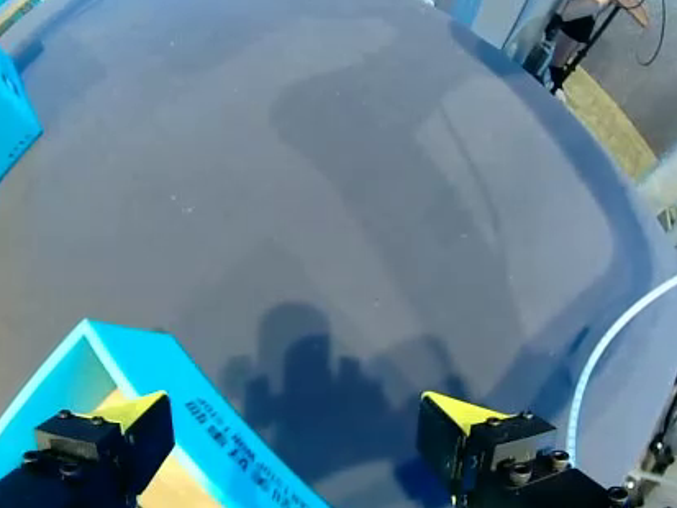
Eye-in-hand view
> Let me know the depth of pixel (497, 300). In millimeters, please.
Looks like 350mm.
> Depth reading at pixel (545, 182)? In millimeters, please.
Roughly 399mm from the viewpoint.
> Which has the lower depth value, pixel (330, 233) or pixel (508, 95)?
pixel (330, 233)
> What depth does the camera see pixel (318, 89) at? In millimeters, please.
I'd say 411mm.
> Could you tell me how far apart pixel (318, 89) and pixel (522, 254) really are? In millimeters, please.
Close to 321mm.
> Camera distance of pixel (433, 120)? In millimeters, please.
That's 409mm.
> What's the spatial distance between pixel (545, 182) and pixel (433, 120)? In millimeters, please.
I get 172mm.
